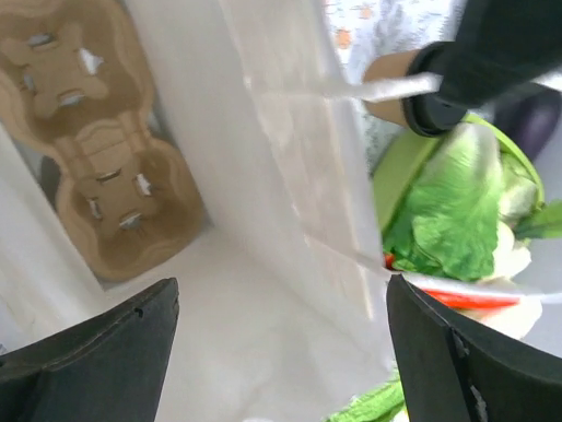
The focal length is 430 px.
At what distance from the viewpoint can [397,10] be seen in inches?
18.63

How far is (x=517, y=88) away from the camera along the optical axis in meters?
0.091

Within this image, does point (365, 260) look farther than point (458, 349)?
Yes

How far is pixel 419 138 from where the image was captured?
1.523 feet

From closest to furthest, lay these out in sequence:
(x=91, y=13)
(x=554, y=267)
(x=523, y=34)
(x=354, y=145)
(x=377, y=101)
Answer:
(x=523, y=34)
(x=354, y=145)
(x=91, y=13)
(x=377, y=101)
(x=554, y=267)

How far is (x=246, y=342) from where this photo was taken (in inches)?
9.79

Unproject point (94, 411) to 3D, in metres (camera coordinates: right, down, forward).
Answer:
(-0.037, 0.040, 0.084)

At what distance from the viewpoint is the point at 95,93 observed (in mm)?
326

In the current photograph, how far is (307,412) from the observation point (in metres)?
0.199

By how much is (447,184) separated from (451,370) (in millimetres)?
335

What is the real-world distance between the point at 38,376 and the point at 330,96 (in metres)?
0.124

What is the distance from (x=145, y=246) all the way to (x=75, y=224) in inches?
2.35

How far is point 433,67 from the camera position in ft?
1.267

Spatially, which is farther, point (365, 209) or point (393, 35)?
point (393, 35)

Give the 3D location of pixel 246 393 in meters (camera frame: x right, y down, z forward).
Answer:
(-0.018, 0.093, 0.214)

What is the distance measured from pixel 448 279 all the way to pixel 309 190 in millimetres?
272

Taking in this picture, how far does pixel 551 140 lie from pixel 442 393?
619mm

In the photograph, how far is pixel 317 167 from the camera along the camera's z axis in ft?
0.598

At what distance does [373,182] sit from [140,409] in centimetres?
42.8

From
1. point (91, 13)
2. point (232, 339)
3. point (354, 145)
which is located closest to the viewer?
point (354, 145)

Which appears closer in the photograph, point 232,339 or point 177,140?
point 232,339

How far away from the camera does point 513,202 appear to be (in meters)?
0.495

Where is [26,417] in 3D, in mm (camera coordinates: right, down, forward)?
(-38, 31, 62)
